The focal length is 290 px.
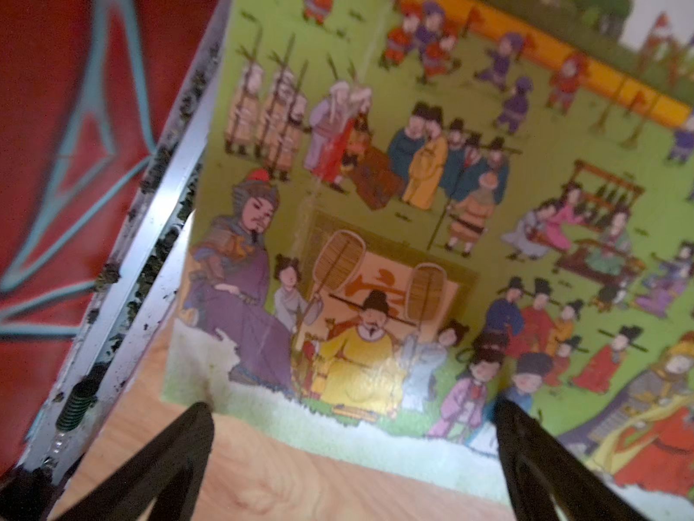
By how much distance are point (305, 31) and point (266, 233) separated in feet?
0.15

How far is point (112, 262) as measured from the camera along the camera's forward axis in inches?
5.83

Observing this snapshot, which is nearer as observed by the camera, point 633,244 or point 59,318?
point 633,244

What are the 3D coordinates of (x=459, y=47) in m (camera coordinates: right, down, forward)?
(0.026, -0.046, 0.065)

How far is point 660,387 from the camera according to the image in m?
0.09

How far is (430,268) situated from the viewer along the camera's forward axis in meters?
0.08

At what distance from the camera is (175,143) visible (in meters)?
0.13

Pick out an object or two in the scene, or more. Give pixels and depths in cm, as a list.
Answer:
- picture book (425,203): 7.6 cm

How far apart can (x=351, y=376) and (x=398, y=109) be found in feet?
0.24

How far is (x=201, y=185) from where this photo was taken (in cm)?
7.6

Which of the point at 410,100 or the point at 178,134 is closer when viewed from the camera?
the point at 410,100

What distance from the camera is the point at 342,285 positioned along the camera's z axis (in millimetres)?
84

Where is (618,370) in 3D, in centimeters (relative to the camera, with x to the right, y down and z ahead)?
(8.4, 3.2, 9.0)

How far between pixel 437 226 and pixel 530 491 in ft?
0.23

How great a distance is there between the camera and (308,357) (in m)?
0.09

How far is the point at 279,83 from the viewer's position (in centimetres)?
6.8

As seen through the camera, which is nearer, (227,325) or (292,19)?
(292,19)

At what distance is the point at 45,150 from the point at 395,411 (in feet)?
0.43
